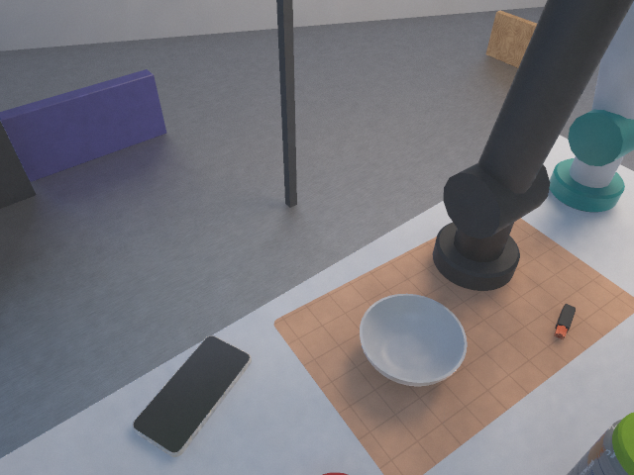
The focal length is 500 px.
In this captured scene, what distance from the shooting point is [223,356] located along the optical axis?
605 mm

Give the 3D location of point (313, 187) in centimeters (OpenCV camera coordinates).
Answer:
(-1.6, -23.0, 231.2)

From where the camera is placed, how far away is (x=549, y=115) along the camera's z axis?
514 millimetres

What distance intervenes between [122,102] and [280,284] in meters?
1.234

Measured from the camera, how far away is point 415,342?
0.627m

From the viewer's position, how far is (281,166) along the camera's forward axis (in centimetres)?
242.6

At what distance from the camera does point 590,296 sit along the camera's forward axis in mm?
689

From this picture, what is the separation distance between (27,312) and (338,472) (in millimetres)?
1662

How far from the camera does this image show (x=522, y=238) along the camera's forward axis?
77.0 cm

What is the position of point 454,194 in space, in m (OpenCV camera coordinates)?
(0.174, -0.055, 0.637)

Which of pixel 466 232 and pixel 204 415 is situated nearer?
pixel 204 415

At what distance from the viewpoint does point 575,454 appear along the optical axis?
53.3 centimetres

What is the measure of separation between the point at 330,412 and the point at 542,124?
38.5 centimetres

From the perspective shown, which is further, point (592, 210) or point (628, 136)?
point (592, 210)

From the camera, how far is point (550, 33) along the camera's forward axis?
18.34 inches

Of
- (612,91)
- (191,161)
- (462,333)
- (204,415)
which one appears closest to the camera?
(204,415)

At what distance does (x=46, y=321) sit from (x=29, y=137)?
911 mm
